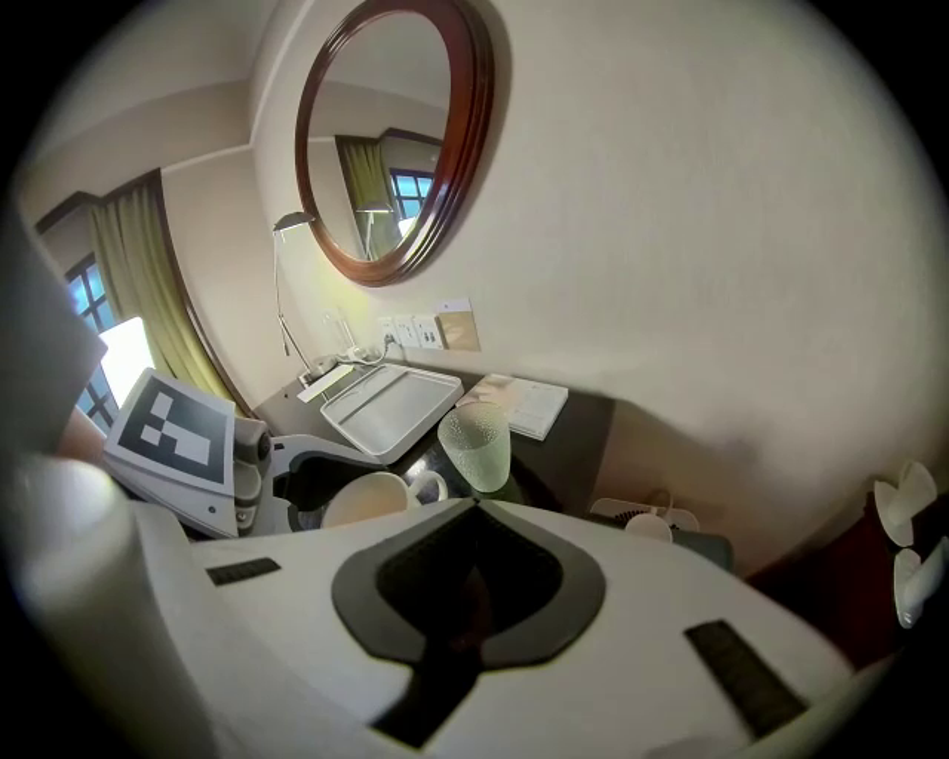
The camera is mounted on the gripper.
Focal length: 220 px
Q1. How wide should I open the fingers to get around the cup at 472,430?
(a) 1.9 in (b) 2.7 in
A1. (b) 2.7 in

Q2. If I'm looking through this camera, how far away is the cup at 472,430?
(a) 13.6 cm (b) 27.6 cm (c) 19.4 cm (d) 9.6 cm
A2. (b) 27.6 cm

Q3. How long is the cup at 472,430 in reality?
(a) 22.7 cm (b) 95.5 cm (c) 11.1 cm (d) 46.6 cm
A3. (c) 11.1 cm

